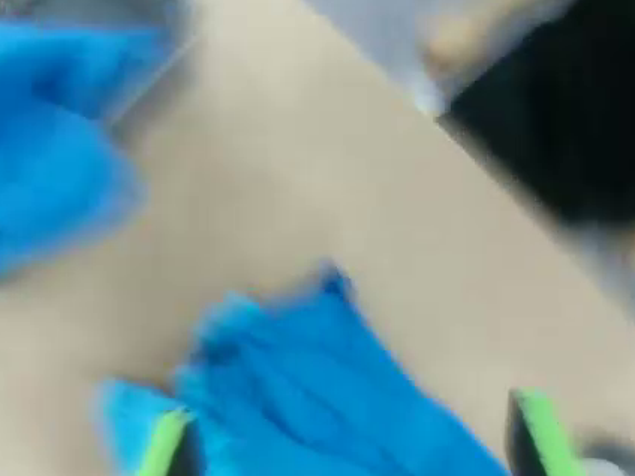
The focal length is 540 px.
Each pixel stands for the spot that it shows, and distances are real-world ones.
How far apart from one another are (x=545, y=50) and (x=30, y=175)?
0.51 m

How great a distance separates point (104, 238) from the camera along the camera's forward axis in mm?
483

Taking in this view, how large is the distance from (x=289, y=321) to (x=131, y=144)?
0.22 m

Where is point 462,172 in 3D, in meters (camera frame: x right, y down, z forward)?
(0.142, -0.066, 0.527)

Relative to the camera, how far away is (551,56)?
53.1 cm

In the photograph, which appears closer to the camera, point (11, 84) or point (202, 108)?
point (11, 84)

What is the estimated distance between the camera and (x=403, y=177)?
20.44 inches

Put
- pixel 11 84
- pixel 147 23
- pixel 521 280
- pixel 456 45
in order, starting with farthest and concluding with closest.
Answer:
pixel 456 45, pixel 521 280, pixel 147 23, pixel 11 84

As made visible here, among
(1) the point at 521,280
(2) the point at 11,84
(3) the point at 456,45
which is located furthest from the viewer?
(3) the point at 456,45

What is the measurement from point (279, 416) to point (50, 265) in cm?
25.8

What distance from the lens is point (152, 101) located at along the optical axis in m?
0.49

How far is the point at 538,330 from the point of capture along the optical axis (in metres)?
0.54

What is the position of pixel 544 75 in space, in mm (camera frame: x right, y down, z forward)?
(246, -185, 551)

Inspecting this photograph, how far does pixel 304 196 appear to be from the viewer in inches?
19.98

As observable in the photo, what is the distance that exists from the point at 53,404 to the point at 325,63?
0.42m

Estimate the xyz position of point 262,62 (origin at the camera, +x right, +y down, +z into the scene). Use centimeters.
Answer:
(-5.4, -16.8, 50.2)

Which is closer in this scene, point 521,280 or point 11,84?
point 11,84

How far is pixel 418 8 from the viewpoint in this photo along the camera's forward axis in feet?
4.66

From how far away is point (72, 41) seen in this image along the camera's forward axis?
1.105 feet

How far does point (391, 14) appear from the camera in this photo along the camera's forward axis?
1410 millimetres

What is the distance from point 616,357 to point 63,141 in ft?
1.95

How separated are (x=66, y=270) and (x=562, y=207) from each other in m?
0.57

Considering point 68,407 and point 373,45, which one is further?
point 373,45
